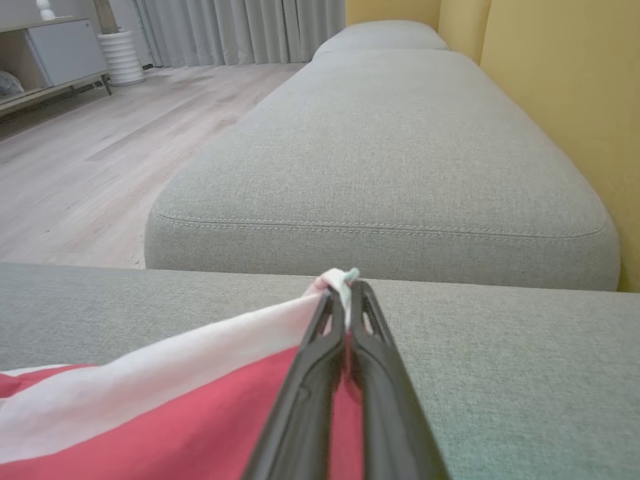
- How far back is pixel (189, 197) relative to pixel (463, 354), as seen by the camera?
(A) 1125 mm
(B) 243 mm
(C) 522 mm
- (B) 243 mm
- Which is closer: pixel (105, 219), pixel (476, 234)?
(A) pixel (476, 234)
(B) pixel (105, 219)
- (A) pixel (476, 234)
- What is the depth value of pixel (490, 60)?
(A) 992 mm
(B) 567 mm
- (A) 992 mm
